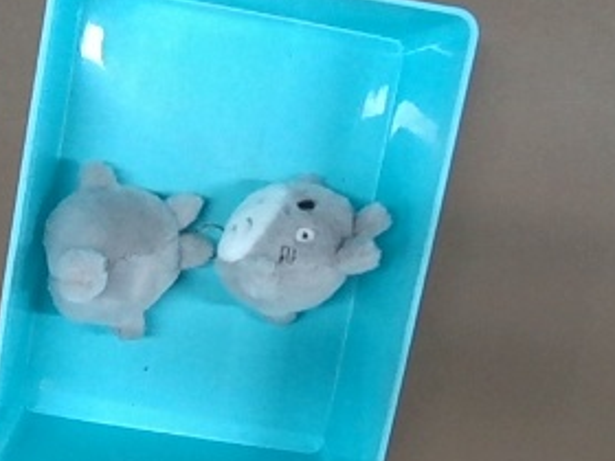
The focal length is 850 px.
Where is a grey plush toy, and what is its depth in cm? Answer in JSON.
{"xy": [293, 242], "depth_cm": 52.5}
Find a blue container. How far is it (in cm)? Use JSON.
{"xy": [209, 77], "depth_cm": 57.9}
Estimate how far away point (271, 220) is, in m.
0.530
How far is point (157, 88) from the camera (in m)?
0.577
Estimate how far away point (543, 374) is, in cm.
62.2
